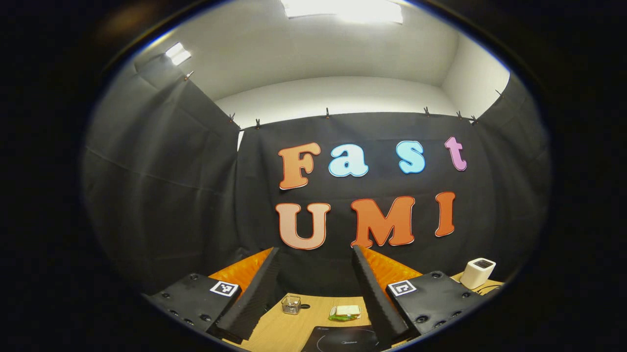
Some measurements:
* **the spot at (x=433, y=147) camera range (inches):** 23
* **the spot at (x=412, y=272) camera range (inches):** 3
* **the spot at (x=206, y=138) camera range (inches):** 24
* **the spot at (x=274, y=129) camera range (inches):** 34
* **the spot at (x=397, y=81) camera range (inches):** 49
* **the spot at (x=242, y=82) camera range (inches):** 55
